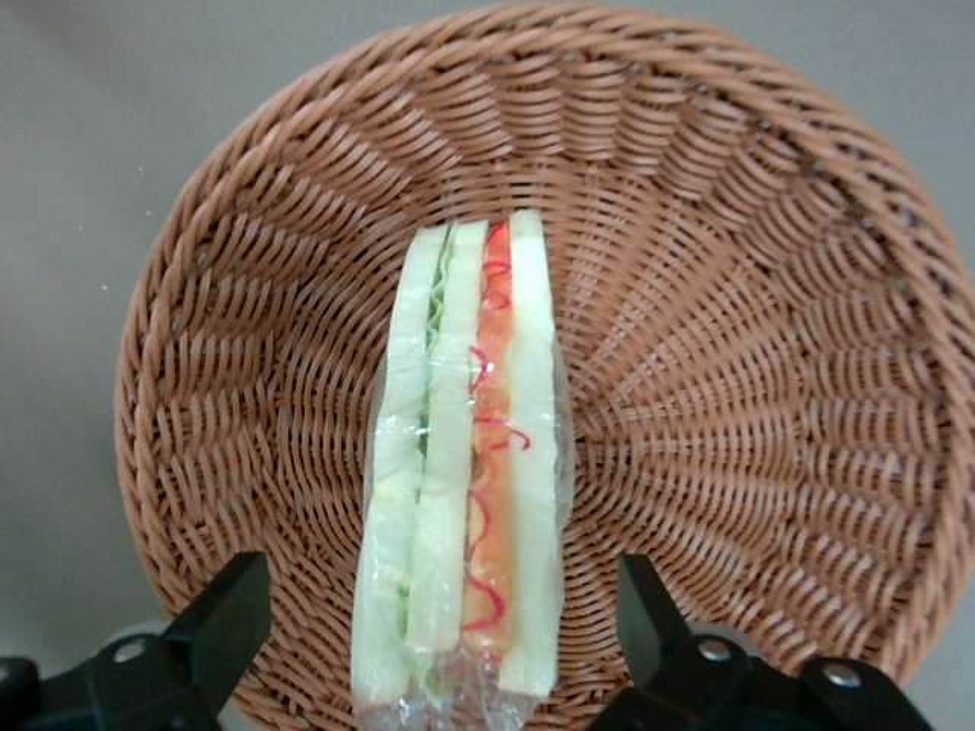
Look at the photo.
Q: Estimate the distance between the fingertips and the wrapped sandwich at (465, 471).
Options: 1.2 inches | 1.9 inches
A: 1.2 inches
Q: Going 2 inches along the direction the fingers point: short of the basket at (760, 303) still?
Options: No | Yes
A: Yes
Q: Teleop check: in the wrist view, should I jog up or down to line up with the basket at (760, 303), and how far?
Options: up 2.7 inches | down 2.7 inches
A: up 2.7 inches
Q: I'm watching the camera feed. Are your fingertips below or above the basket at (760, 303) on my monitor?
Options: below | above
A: below
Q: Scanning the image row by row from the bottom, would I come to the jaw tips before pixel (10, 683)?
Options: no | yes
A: no
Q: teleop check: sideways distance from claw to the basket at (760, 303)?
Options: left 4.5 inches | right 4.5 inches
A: right 4.5 inches
